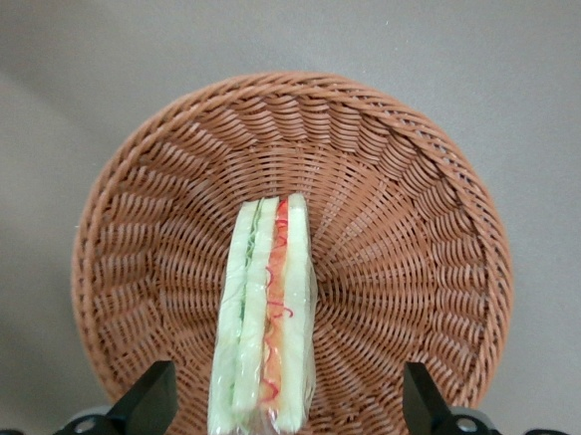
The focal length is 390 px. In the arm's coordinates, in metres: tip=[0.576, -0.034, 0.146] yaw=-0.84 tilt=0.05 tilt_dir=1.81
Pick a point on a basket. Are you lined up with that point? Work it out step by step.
Basket: at (418, 248)
Spot straight below the gripper: (303, 323)
Gap right in the image: about 0.078 m
Gap up in the image: about 0.030 m
Image right, in the arm's axes = (cos(yaw), sin(yaw)) = (cos(-0.84), sin(-0.84)) = (0.667, -0.745)
Image up, in the arm's axes = (-sin(yaw), cos(yaw)) = (0.745, 0.667)
Move = gap right * image right + gap up * image up = 0.078 * (0.667, -0.745) + 0.030 * (0.745, 0.667) = (0.074, -0.038) m
Goal = tip + move = (0.576, -0.034) + (0.074, -0.038) = (0.650, -0.072) m
Length of the move = sqrt(0.074^2 + (-0.038)^2) = 0.083 m
Lined up (within 0.02 m)? 0.083 >= 0.02, so no
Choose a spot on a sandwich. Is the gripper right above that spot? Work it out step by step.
Sandwich: at (267, 328)
Spot straight below the gripper: (303, 323)
Gap right in the image: about -0.020 m
Gap up in the image: about -0.001 m
Image right, in the arm's axes = (cos(yaw), sin(yaw)) = (cos(-0.84), sin(-0.84)) = (0.667, -0.745)
Image up, in the arm's axes = (-sin(yaw), cos(yaw)) = (0.745, 0.667)
Move = gap right * image right + gap up * image up = -0.020 * (0.667, -0.745) + (-0.001) * (0.745, 0.667) = (-0.014, 0.014) m
Goal = tip + move = (0.576, -0.034) + (-0.014, 0.014) = (0.562, -0.020) m
Length of the move = sqrt((-0.014)^2 + 0.014^2) = 0.01980 m
Lined up (within 0.02 m)? 0.01980 < 0.02, so yes
